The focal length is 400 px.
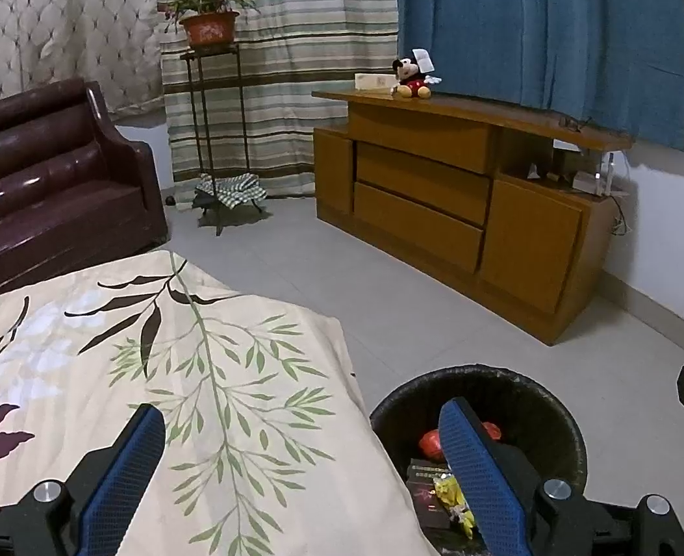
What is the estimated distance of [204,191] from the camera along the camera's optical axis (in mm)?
2009

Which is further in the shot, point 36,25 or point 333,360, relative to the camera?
point 36,25

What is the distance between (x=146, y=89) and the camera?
6.638ft

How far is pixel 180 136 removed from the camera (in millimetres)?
2162

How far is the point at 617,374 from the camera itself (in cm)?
109.3

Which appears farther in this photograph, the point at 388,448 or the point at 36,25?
the point at 36,25

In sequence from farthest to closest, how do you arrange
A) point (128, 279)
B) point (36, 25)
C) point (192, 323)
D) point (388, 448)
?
point (36, 25) > point (128, 279) > point (388, 448) > point (192, 323)

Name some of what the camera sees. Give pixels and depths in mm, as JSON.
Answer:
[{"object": "floral tablecloth", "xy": [100, 387], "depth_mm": 284}]

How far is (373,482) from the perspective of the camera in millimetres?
224

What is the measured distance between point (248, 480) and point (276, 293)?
4.327 feet

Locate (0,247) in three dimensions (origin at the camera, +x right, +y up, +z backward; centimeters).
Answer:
(-140.2, 15.5, -120.0)

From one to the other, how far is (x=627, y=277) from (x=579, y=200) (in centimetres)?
66.7

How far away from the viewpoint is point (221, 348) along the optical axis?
335mm

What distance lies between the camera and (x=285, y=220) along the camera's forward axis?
212.4 cm

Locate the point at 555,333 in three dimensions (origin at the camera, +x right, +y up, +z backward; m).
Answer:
(0.731, -0.175, -1.208)

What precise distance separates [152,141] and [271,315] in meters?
2.315

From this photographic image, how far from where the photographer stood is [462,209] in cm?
135.2

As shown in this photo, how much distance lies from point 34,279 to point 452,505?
1740 millimetres
